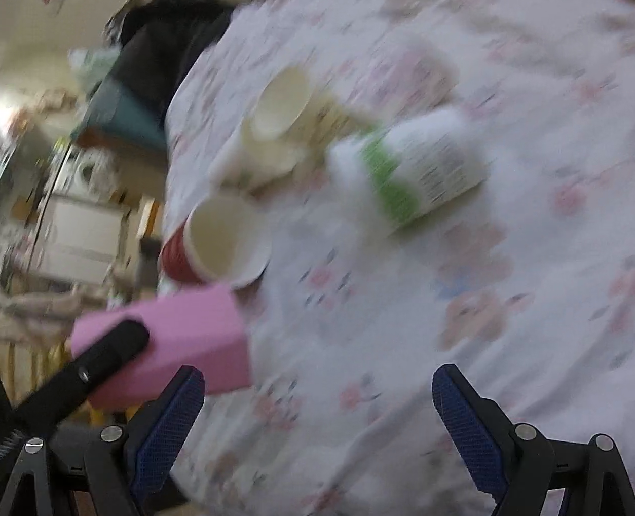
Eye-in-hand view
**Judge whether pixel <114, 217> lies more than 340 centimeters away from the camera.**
No.

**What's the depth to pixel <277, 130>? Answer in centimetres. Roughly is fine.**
Somewhere near 24 centimeters.

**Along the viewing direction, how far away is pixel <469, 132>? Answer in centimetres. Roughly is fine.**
Estimated at 15 centimeters.

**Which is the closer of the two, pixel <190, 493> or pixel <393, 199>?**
It looks like pixel <393, 199> is nearer.

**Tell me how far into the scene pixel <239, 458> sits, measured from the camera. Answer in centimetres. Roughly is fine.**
Roughly 23 centimeters.

